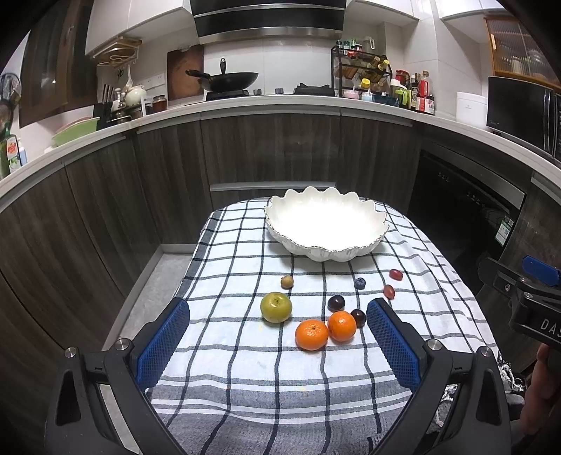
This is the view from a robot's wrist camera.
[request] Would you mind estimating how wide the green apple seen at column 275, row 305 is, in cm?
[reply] ~4.6 centimeters
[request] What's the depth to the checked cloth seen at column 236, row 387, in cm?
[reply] ~22.5 centimeters
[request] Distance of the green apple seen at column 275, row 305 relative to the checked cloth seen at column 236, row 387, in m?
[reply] ~0.131 meters
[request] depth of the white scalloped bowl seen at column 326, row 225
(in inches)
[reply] ~21.5 inches
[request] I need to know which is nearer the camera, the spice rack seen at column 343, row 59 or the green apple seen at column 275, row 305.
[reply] The green apple
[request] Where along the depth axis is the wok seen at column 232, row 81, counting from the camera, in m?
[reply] ~0.829 meters
